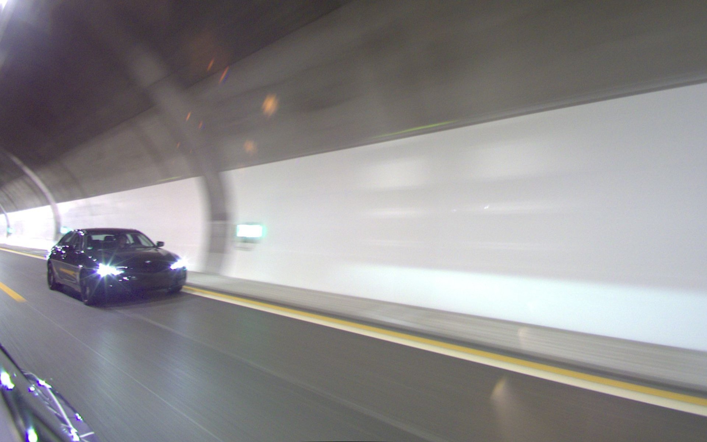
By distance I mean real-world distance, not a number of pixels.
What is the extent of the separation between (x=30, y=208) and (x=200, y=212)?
26.1 meters

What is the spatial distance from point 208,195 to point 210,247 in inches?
62.3

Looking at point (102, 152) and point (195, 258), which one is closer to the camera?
point (195, 258)

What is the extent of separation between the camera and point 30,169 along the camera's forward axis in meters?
22.7

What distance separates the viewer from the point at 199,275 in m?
11.0

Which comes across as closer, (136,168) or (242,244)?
(242,244)

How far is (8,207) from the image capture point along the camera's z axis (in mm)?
34141

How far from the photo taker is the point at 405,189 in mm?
6936

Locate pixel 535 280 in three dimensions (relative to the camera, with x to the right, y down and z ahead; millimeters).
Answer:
(2743, 871, 5375)

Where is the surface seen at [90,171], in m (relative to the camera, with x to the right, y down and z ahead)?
(-12.11, -2.23, 17.29)

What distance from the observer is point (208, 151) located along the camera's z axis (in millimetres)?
10737

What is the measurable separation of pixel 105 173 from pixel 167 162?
596 cm

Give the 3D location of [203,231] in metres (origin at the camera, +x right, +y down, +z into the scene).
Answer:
(-4.71, 0.37, 11.99)

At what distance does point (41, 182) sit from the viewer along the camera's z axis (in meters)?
23.3

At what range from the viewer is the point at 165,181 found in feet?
43.3

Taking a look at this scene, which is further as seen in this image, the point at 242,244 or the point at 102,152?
the point at 102,152

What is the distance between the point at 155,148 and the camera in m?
12.4

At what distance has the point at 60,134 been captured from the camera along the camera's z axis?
16016 millimetres

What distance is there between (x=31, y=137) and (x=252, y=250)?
16.1 meters

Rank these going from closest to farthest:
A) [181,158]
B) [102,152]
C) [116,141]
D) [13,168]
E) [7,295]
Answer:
1. [7,295]
2. [181,158]
3. [116,141]
4. [102,152]
5. [13,168]

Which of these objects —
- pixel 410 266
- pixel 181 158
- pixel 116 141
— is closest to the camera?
pixel 410 266

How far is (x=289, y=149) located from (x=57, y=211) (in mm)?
23547

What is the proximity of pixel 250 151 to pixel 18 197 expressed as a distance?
103 ft
